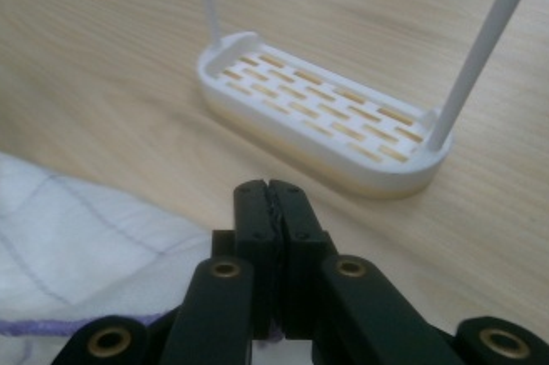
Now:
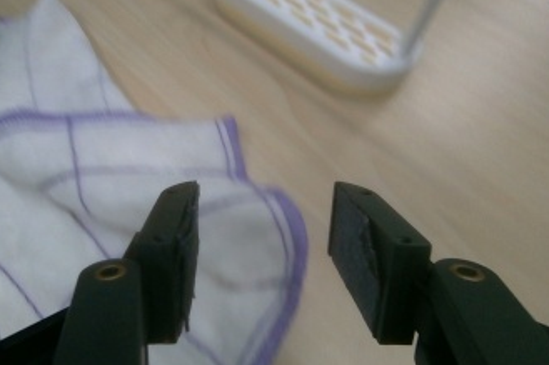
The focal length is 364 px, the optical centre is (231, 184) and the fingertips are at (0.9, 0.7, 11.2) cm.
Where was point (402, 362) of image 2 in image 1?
out of view
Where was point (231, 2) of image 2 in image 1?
[225, 106]
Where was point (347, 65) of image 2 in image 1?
[366, 167]
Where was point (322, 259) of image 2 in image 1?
out of view
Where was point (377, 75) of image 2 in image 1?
[404, 174]
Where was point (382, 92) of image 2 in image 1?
[414, 191]
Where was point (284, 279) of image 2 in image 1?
out of view
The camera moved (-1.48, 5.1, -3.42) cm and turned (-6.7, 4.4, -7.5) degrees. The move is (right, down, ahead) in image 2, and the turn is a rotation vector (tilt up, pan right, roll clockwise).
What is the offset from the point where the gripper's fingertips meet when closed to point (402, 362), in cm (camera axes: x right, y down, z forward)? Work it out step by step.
Same point in image 1: out of view, so can't triangulate
Depth ≈ 16.2 cm
Right of the camera = (x - centre x) * depth / focal length = (402 - 231) * 16.2 / 364 = 7.6 cm
Down from the camera = (y - centre y) * depth / focal length = (362 - 184) * 16.2 / 364 = 7.9 cm
From the fingertips = (right, down, depth) - fingertips = (7.6, 7.9, 16.2) - (0.9, 0.7, 11.2) = (6.7, 7.2, 5.0) cm
Between the fingers? no
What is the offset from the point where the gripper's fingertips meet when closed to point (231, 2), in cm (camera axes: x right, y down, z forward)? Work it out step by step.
Same point in image 1: (225, 106)
Lens distortion: small
Corrected for the turn = (225, 106) rotated by (6.7, -4.4, 7.5) degrees = (210, 58)
Shift in y = 58 - 2 = 56 px
Pixels from centre = 58 - 184 = -126 px
Depth = (focal length * move down - pixels from centre * move ahead) / shift = (364 * 5.1 - (-126) * (-3.42)) / 56 = (1856.4 - 430.92) / 56 = 1425.48 / 56 = 25.5 cm
Right of the camera ≈ 0.0 cm
Down from the camera ≈ -12.9 cm
From the fingertips = (right, down, depth) - fingertips = (0.0, -12.9, 25.5) - (0.9, 0.7, 11.2) = (-0.9, -13.6, 14.3) cm
Between the fingers? no
